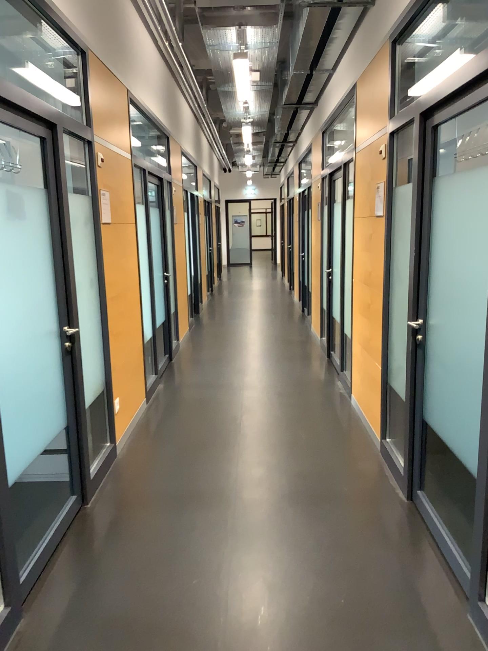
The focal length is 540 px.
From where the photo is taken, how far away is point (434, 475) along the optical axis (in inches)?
131

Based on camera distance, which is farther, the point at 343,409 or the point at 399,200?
the point at 343,409

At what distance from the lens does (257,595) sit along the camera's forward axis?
2.27 metres

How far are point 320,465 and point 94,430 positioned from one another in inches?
58.5

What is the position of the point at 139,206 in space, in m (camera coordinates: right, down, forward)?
(-0.87, -0.95, 4.57)

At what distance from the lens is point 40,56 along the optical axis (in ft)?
12.5

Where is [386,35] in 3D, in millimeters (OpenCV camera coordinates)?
(911, -1795, 3439)

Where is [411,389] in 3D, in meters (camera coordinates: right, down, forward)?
(0.91, 0.38, 2.90)

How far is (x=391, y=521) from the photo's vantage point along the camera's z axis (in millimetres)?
2811

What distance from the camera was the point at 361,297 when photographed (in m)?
4.18

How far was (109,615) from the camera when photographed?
2.18 meters

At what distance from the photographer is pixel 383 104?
350 cm

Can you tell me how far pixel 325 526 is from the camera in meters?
2.78

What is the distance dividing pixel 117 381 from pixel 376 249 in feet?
7.04

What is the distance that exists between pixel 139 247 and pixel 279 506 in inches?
97.6

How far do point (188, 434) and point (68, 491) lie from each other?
3.72ft

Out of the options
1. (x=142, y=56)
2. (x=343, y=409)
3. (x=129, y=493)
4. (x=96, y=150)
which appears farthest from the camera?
(x=142, y=56)

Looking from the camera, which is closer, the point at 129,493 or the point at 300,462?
the point at 129,493

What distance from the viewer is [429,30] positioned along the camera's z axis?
3.62m

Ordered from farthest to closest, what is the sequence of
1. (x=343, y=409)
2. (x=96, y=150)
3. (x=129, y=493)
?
(x=343, y=409)
(x=96, y=150)
(x=129, y=493)

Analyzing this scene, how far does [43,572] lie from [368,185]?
10.1 ft

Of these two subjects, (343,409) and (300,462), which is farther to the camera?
(343,409)

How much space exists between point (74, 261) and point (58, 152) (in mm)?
626
